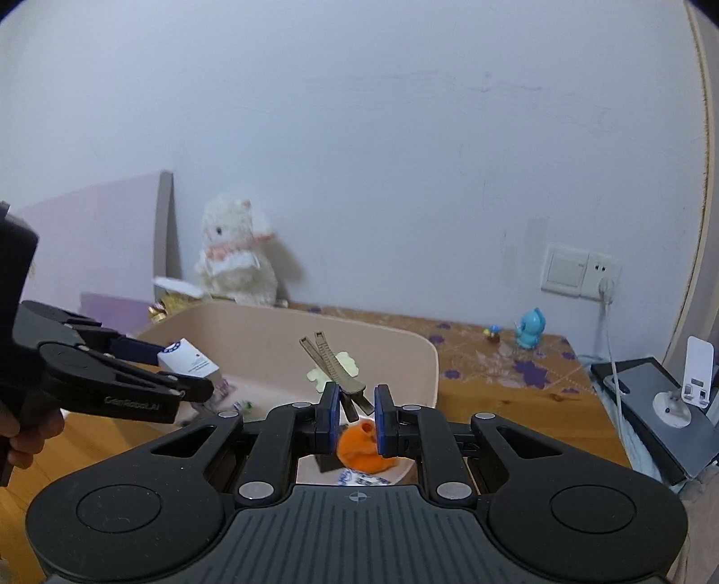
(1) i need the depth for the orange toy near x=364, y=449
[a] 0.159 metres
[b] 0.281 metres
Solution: [b]
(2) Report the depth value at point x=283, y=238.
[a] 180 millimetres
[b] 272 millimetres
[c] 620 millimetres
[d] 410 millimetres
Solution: [c]
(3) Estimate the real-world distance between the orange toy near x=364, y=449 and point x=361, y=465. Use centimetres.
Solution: 1.6 centimetres
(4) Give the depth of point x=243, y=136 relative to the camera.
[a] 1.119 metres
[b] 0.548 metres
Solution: [b]
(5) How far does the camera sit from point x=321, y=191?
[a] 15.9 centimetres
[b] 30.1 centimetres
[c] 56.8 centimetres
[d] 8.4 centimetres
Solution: [c]
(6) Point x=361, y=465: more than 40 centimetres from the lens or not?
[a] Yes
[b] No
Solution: [b]
